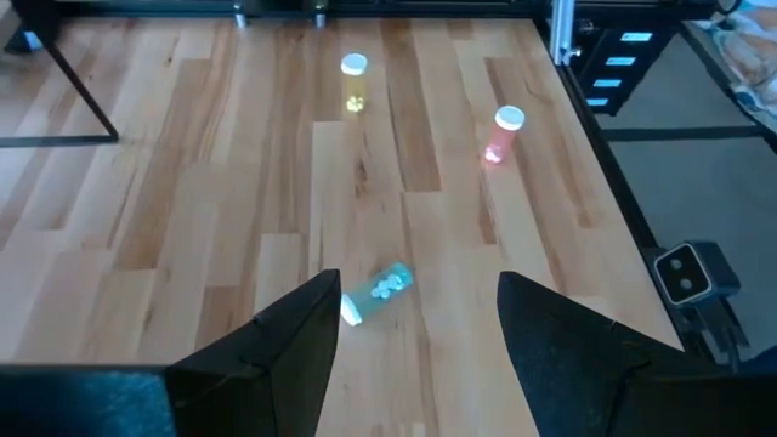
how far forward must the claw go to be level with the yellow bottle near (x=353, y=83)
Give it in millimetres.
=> 371 millimetres along the approach axis.
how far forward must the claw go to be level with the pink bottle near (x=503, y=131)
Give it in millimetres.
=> 294 millimetres along the approach axis.
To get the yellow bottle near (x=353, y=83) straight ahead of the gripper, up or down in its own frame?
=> You'd move up.
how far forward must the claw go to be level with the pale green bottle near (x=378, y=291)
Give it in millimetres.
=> 193 millimetres along the approach axis.
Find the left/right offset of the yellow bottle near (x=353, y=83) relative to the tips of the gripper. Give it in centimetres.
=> Roughly 5.4 centimetres to the left.
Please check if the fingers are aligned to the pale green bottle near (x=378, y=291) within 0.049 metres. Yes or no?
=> No
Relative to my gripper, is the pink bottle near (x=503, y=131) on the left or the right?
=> Right for the pink bottle near (x=503, y=131).
